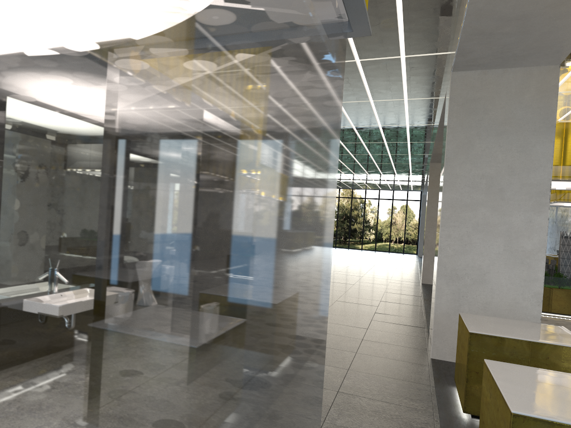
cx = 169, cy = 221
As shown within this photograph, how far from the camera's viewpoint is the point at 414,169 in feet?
91.7

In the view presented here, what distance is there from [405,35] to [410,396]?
6.22 metres

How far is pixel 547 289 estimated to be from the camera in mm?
14704

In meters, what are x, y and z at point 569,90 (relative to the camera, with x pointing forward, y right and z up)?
(11.22, 9.43, 3.08)

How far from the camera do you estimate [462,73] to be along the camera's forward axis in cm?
877

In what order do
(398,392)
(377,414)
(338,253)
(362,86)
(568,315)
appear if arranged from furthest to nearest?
1. (338,253)
2. (568,315)
3. (362,86)
4. (398,392)
5. (377,414)

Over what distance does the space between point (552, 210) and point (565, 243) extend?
80.5 feet

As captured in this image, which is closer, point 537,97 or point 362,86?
point 537,97

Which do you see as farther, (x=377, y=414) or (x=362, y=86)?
(x=362, y=86)

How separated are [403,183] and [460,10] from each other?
109 feet

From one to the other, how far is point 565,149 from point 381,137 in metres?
5.75

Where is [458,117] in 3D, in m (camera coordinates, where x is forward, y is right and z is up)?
(8.79, 5.33, 1.92)

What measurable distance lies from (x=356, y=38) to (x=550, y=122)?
11.7ft

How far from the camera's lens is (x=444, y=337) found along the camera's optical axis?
8.85 metres

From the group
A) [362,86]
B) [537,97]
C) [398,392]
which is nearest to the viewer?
[398,392]

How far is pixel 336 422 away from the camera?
5.77 metres

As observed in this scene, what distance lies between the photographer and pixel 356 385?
281 inches

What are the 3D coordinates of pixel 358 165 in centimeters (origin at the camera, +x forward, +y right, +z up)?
(2781, 1102, 328)

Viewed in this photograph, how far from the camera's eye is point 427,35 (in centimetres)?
859

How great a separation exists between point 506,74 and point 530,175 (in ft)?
6.08

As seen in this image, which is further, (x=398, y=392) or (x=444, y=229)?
(x=444, y=229)

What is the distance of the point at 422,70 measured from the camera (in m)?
10.5

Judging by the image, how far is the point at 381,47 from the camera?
9.29 meters
